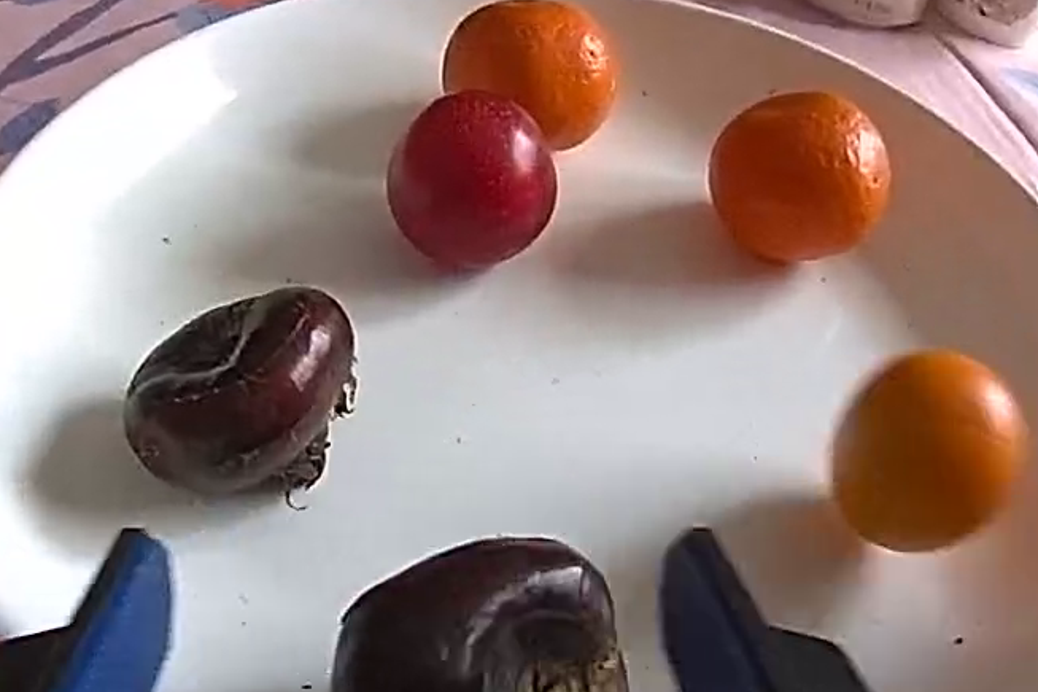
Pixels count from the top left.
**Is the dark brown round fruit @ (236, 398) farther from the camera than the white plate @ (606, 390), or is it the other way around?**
The white plate

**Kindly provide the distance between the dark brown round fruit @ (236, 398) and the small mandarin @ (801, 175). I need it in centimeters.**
14 centimeters

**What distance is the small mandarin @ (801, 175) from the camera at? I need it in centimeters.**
21 centimeters

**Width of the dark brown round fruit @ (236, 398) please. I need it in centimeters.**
4 centimeters

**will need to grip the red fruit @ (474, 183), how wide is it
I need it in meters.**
0.04 meters

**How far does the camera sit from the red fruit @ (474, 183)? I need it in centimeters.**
21 centimeters

